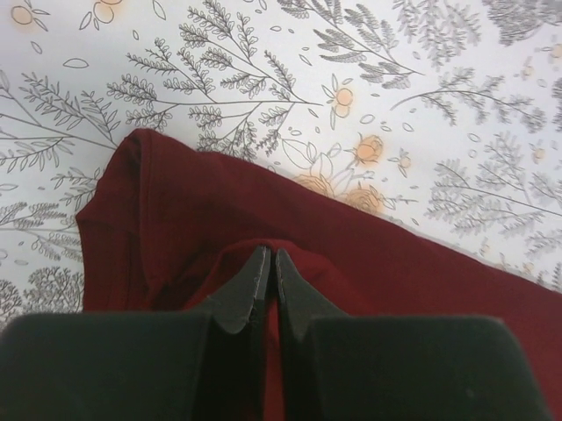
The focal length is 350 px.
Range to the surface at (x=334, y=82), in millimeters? 208 millimeters
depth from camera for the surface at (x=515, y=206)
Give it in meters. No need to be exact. 0.27 meters
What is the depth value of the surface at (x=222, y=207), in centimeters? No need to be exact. 20 centimeters
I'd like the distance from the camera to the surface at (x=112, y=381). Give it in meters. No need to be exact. 0.03 meters
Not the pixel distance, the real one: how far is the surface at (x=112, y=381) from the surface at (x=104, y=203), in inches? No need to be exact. 7 inches
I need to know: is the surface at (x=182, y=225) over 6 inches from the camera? yes
